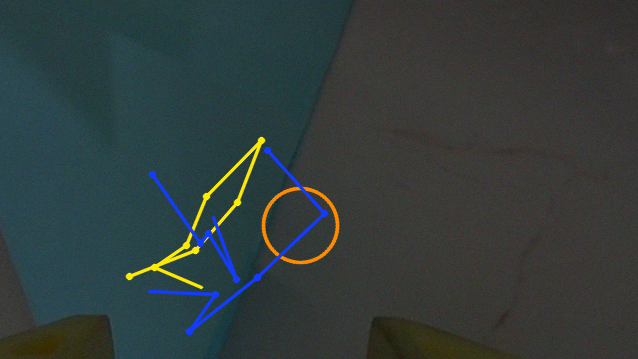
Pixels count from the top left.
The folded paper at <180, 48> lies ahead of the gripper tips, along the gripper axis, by 7.8 cm.
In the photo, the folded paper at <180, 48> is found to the left of the gripper.
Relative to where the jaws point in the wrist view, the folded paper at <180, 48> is 2.0 cm up.
